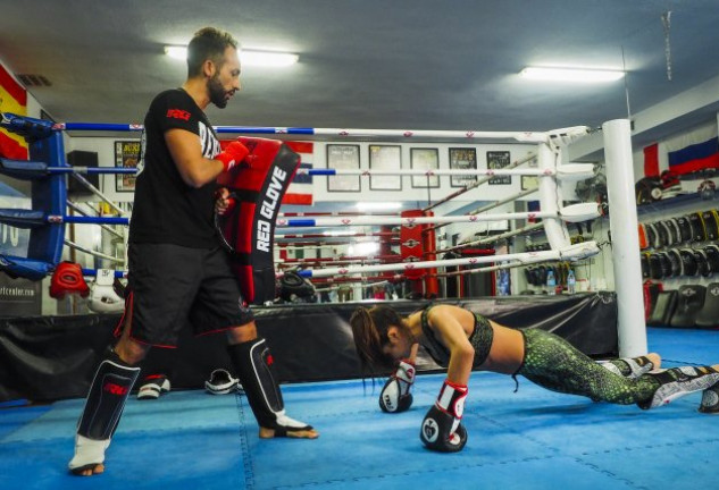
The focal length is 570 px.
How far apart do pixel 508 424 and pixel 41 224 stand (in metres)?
2.24

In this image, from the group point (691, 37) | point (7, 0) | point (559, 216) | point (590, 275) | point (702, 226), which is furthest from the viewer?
point (590, 275)

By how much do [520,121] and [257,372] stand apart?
6.93m

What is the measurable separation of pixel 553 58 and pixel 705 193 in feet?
8.45

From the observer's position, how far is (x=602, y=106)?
764 centimetres

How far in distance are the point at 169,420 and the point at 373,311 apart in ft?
3.33

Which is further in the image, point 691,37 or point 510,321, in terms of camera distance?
point 691,37

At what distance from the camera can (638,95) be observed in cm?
731

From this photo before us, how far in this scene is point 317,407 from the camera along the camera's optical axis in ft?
8.19

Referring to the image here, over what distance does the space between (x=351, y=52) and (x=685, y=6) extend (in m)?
3.00

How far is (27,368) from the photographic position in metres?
2.80

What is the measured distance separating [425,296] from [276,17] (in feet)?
8.80

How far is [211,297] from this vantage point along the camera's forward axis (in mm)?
1881

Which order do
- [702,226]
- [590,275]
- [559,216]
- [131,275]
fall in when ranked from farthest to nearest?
[590,275], [702,226], [559,216], [131,275]

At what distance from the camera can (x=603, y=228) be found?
8.81 m

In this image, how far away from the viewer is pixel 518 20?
514 centimetres

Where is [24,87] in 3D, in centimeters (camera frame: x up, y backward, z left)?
(167, -607, 356)

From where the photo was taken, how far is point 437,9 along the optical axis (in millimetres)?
4840

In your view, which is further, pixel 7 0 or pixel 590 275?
pixel 590 275

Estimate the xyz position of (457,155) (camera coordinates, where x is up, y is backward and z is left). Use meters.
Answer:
(1.38, -8.83, -1.51)

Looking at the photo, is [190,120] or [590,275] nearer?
[190,120]

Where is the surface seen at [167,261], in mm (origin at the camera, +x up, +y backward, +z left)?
(-50, -1725, 580)

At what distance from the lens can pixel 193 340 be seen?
9.84ft
